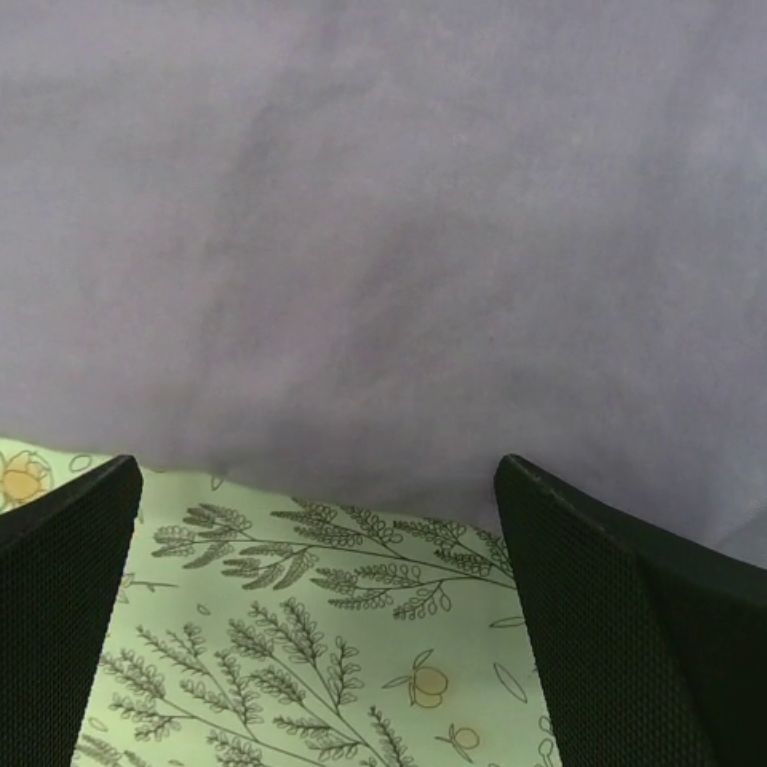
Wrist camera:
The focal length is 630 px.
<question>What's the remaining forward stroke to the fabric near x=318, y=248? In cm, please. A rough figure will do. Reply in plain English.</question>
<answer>The fingertips would draw level with the fabric near x=318, y=248 after a forward move of 4 cm.</answer>
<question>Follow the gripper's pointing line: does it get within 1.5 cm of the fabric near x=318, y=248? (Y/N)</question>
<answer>N.</answer>
